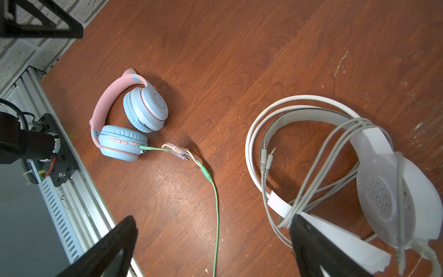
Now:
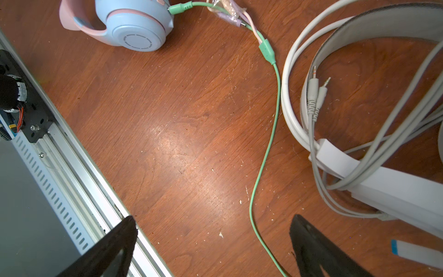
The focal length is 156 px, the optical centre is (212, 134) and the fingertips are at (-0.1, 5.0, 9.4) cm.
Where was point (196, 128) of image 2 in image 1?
[188, 177]
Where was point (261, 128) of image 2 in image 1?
[236, 179]
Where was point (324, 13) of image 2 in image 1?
[268, 108]
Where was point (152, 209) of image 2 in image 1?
[150, 246]
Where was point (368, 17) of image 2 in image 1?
[294, 113]
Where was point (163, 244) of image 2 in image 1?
out of view
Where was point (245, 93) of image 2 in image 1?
[224, 152]
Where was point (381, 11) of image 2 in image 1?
[300, 110]
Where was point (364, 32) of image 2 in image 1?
[295, 119]
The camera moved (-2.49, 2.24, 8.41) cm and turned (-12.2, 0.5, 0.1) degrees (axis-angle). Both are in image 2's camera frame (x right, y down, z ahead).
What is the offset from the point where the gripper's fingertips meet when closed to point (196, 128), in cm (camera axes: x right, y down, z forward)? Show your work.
In image 1: (188, 177)
Lens distortion: small, but non-square pixels can throw off triangulation
Estimated depth ≈ 23.8 cm
Right of the camera = (x - centre x) * depth / focal length = (196 - 212) * 23.8 / 156 = -2.4 cm
Down from the camera = (y - centre y) * depth / focal length = (128 - 134) * 23.8 / 156 = -0.9 cm
From the fingertips = (right, down, depth) - fingertips = (-2.4, -0.9, 23.8) - (-0.1, 5.0, 9.4) = (-2.3, -5.9, 14.4) cm
If I closed now, would that point be between the fingertips? no
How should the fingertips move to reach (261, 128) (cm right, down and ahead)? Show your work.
In image 1: (236, 179)
Lens distortion: small
With the camera's turn undone = (236, 179) rotated by (12.2, -0.5, -0.1) degrees = (234, 145)
Parallax in x = 234 - 261 = -27 px
Pixels from centre = 234 - 212 = 22 px
Depth = (focal length * move right - pixels from centre * move ahead) / parallax = (156 * (-2.49) - 22 * 8.41) / (-27) = (-388.44 - 185.02) / (-27) = -573.46 / (-27) = 21.2 cm
Right of the camera = (x - centre x) * depth / focal length = (261 - 212) * 21.2 / 156 = 6.7 cm
Down from the camera = (y - centre y) * depth / focal length = (128 - 134) * 21.2 / 156 = -0.8 cm
From the fingertips = (right, down, depth) - fingertips = (6.7, -0.8, 21.2) - (-0.1, 5.0, 9.4) = (6.8, -5.8, 11.8) cm
If I closed now, would that point be between the fingertips? no
